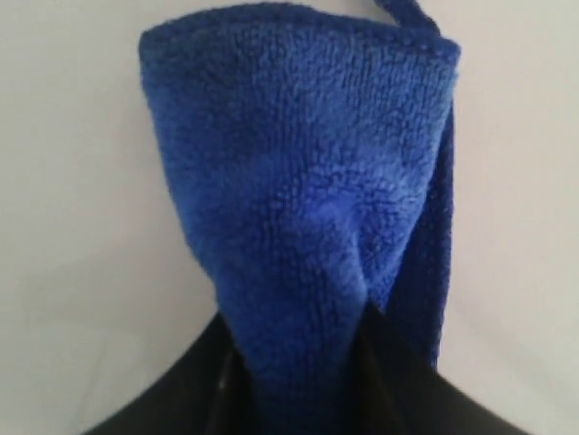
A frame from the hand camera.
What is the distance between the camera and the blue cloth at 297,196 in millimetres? around 90 millimetres
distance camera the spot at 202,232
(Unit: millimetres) around 95 millimetres
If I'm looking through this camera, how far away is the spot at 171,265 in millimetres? around 137 millimetres
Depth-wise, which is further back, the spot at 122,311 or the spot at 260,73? the spot at 122,311
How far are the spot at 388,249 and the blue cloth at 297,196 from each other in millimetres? around 27 millimetres
